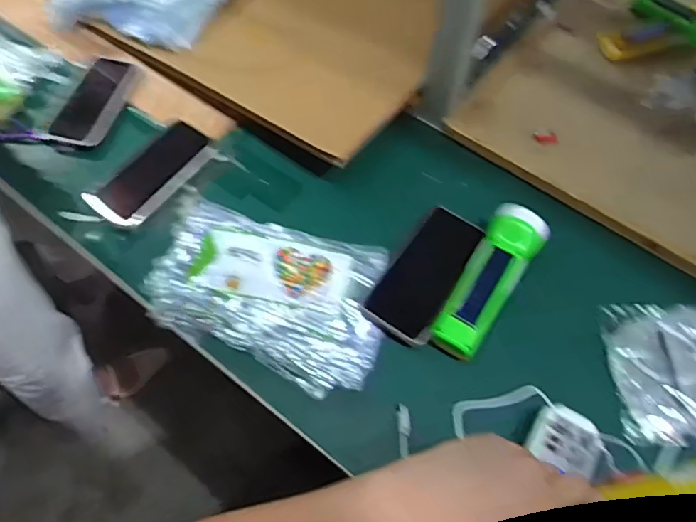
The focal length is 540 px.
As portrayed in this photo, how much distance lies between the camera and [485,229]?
59.8cm

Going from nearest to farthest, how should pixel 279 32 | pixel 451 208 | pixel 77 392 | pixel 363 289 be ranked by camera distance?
pixel 363 289 → pixel 451 208 → pixel 279 32 → pixel 77 392

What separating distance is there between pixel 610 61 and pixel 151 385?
106.1 cm

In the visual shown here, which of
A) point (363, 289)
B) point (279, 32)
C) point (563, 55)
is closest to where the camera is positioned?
point (363, 289)

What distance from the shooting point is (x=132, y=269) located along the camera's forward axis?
579mm

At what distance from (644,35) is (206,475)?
1.14 meters

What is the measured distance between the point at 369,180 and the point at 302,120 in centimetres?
13.8

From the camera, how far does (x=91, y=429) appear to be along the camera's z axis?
42.46 inches

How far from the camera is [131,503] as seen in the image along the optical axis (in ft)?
3.79

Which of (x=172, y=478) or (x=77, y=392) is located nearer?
(x=77, y=392)

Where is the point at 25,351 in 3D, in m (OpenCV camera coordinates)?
(-0.473, 0.133, 0.774)

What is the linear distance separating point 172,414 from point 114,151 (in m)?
0.70

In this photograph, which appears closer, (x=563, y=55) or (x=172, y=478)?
(x=563, y=55)

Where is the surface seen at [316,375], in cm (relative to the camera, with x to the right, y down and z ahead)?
(-3.2, 11.3, 52.9)

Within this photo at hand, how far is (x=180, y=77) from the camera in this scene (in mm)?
697

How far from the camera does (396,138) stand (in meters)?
0.66

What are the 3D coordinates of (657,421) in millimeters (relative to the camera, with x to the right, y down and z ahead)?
(291, 151, 512)

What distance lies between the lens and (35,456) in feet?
3.81

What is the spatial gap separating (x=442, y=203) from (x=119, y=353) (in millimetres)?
953

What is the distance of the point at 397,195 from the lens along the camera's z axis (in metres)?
0.65

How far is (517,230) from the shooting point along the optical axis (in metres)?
0.56

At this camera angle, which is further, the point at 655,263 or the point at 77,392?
the point at 77,392

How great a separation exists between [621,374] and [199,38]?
0.65 m
